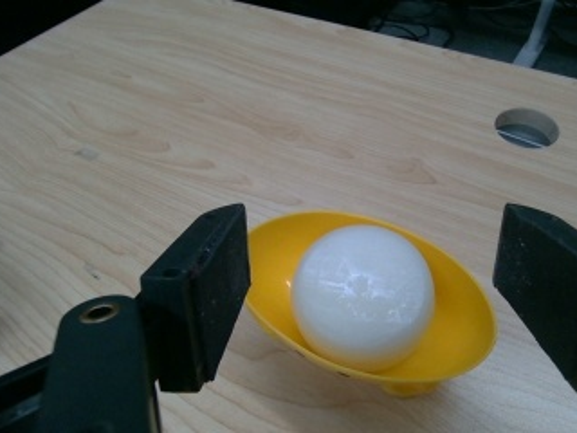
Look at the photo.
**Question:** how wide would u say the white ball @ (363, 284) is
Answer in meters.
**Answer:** 0.061 m

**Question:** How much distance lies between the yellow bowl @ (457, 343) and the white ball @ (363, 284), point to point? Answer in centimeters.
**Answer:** 5.1 cm

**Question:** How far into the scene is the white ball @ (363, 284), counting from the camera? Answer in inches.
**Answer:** 6.7 in

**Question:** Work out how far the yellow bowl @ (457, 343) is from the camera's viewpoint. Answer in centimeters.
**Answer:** 17.6 cm

